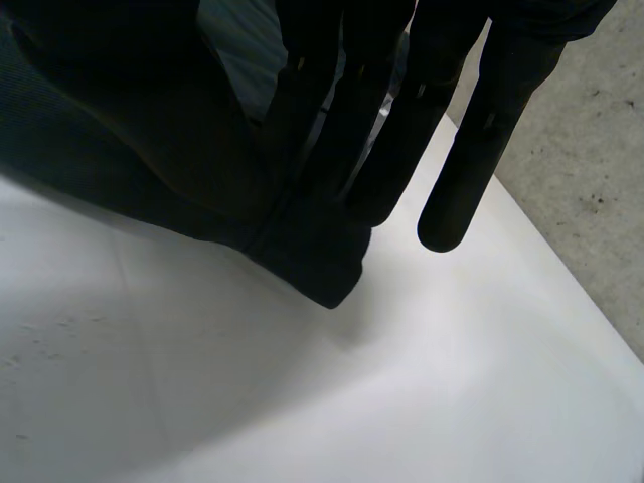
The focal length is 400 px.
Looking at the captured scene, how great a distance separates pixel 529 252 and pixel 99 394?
1.395 ft

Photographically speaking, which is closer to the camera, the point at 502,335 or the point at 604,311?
the point at 502,335

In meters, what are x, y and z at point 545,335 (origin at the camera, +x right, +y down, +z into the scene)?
(0.164, 0.070, 0.284)

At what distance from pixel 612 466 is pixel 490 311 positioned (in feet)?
0.339

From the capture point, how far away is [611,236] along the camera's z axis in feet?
1.555

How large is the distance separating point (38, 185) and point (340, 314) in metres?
0.107

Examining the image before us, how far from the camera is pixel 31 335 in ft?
0.280

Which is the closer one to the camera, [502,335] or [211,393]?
[211,393]

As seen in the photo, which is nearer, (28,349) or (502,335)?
(28,349)

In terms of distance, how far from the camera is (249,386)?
0.110m

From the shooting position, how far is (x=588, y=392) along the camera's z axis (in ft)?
0.878

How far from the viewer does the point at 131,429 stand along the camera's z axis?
0.086 m

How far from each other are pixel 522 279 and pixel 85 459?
33.5 centimetres

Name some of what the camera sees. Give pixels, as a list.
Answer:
- shirt (317, 273)

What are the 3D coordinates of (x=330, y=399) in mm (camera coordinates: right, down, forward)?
(4, 51, 126)

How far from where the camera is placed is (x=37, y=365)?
0.083 metres

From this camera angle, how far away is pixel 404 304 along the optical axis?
18.7cm

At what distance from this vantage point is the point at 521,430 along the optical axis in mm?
185
